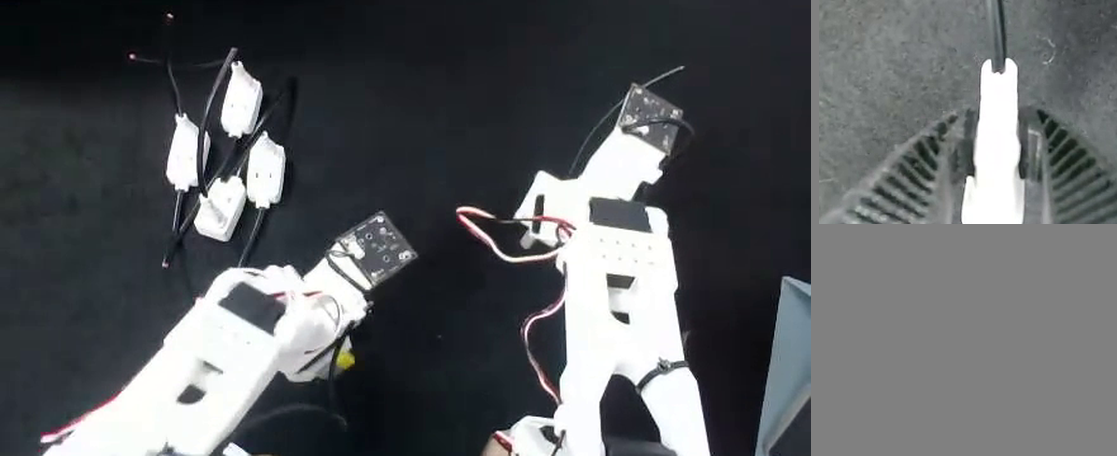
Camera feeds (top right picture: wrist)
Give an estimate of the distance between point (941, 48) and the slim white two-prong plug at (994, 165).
The vector from point (941, 48) to the slim white two-prong plug at (994, 165) has a length of 6.4 cm.
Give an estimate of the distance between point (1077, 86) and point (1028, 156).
The vector from point (1077, 86) to point (1028, 156) has a length of 4.7 cm.
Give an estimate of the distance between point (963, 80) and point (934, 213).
The vector from point (963, 80) to point (934, 213) has a length of 8.1 cm.
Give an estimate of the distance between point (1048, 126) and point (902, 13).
The vector from point (1048, 126) to point (902, 13) has a length of 8.0 cm.
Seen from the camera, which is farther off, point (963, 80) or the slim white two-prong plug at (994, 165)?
Measured from the camera, the farther of point (963, 80) and the slim white two-prong plug at (994, 165) is point (963, 80).
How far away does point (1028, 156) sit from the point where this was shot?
Looking through the camera, point (1028, 156) is about 12.2 cm away.
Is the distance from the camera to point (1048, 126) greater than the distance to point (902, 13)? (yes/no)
No.
